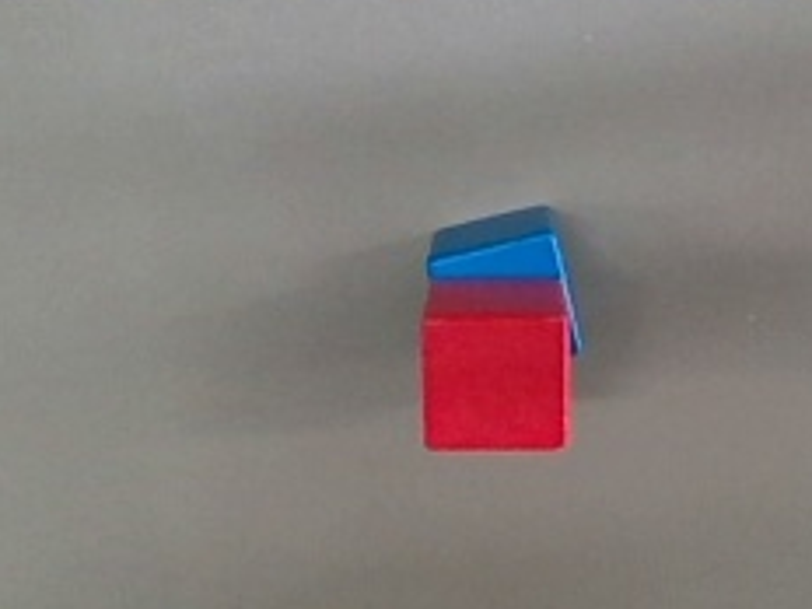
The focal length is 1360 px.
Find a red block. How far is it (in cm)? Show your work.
Location: (498, 337)
Edges: (495, 281), (495, 449)
Apparent size = 449 − 281 = 168 px
Physical size ≈ 5.8 cm
Depth = focal length × physical size / apparent size = 1360 × 5.8 / 168 = 47.0 cm
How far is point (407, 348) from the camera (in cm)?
56.0
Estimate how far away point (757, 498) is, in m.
0.573
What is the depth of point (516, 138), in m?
0.542
